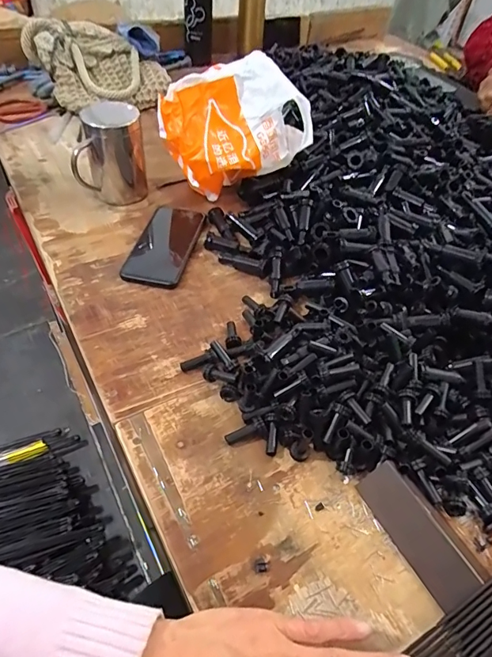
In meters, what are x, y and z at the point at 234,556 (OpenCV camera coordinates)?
(-0.009, 0.182, 0.353)

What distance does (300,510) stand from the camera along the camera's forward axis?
38.1 cm

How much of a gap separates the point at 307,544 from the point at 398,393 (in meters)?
0.161

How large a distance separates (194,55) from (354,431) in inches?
39.39

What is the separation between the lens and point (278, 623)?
30.8 cm

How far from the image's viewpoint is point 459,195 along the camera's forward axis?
617 millimetres

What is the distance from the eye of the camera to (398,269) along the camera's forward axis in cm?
52.1

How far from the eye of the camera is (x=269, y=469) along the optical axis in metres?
0.403

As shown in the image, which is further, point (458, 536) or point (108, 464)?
point (108, 464)

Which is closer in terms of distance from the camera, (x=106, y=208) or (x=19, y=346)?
(x=106, y=208)

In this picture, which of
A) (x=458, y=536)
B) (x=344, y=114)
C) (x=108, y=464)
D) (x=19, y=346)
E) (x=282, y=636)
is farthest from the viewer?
(x=19, y=346)

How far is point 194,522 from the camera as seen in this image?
0.369 meters

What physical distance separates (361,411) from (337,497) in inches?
3.17

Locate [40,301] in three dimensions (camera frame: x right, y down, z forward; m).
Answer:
(-0.724, -0.096, 1.557)

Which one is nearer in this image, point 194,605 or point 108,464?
point 194,605

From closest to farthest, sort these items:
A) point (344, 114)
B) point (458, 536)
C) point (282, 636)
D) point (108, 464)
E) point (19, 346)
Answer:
point (282, 636) < point (458, 536) < point (344, 114) < point (108, 464) < point (19, 346)

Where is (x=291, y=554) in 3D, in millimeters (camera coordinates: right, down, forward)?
(37, 183, 357)

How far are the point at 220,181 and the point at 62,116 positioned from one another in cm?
38.4

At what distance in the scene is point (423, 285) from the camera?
1.647 ft

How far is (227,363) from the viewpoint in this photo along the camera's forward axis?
458 mm

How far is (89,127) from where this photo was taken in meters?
0.590

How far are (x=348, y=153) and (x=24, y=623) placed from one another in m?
0.680

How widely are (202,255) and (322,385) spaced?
0.265 meters
